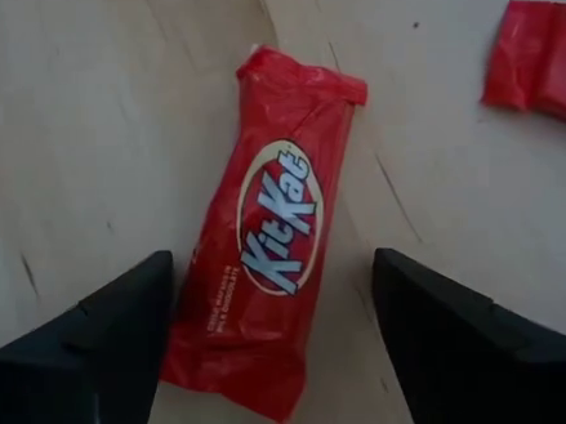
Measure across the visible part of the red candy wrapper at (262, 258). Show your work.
Actual size ≈ 8.4 cm
Opposite edges: (227, 395), (312, 67)
Size in the image = √((312 − 227)² + (395 − 67)²) = 339 px
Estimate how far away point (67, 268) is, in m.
0.108
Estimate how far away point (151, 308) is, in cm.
8.4
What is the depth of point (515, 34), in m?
0.115
